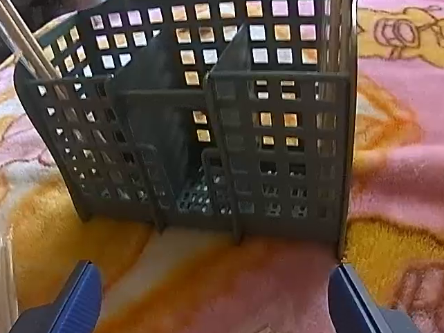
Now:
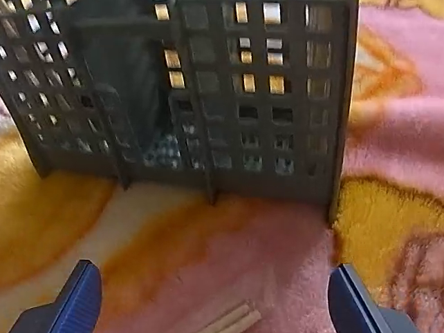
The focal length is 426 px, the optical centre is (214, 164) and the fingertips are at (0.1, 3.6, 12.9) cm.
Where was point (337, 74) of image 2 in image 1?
[341, 136]
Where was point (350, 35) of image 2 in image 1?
[351, 104]
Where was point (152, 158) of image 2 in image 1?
[184, 205]
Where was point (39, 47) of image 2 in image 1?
[86, 109]
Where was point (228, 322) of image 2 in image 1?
out of view
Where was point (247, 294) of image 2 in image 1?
[270, 319]
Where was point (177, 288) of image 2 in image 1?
[209, 316]
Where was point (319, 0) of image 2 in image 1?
[326, 76]
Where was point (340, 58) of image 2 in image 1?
[344, 123]
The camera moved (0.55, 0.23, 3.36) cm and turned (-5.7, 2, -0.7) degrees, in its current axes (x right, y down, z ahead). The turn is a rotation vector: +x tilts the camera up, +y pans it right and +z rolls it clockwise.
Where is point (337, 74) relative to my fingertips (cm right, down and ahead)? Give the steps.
Match in image 1: (341, 136)
Lens distortion: too large to triangulate
Depth ≈ 14.2 cm
Right of the camera ≈ 4.3 cm
Down from the camera ≈ -3.1 cm
From the fingertips = (right, down, depth) - fingertips = (4.3, -3.1, 14.2) - (0.1, 3.6, 12.9) = (4.2, -6.7, 1.3) cm
Between the fingers? no
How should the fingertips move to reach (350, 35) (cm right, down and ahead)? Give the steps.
Match in image 1: (351, 104)
Lens distortion: too large to triangulate
Depth ≈ 12.8 cm
Right of the camera ≈ 4.4 cm
Down from the camera ≈ -4.2 cm
From the fingertips = (right, down, depth) - fingertips = (4.4, -4.2, 12.8) - (0.1, 3.6, 12.9) = (4.3, -7.8, -0.1) cm
Between the fingers? no
